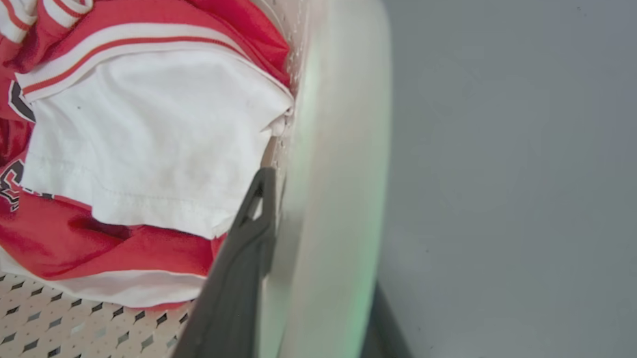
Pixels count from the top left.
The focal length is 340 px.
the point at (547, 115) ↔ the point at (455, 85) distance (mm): 63
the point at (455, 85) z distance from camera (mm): 226
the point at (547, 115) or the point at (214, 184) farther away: point at (547, 115)
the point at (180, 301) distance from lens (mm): 198
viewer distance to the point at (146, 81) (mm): 167
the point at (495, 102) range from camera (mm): 228
